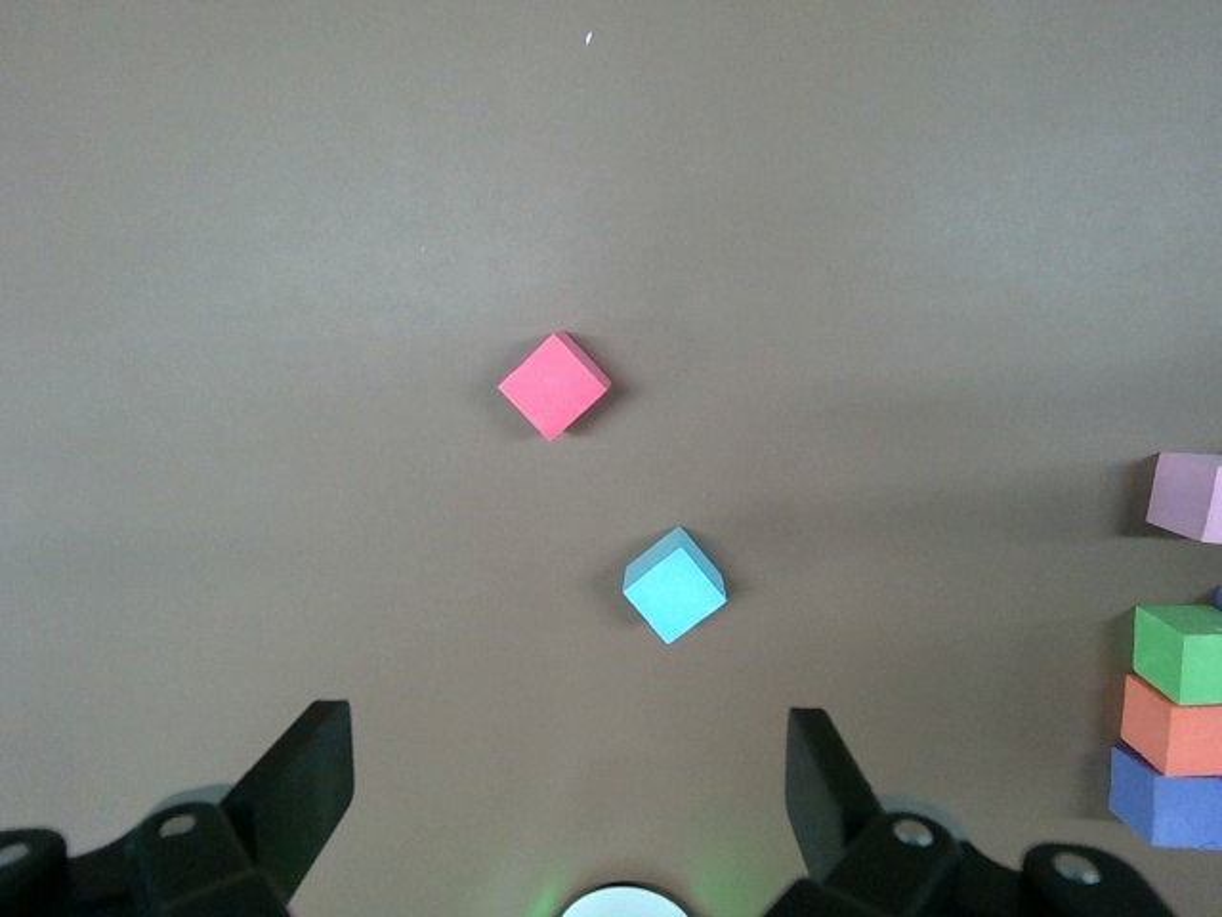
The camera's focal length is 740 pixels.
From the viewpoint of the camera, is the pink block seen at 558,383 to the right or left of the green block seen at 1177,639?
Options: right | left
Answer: left
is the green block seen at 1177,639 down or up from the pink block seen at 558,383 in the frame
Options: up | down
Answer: down
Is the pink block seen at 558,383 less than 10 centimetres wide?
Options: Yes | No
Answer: Yes
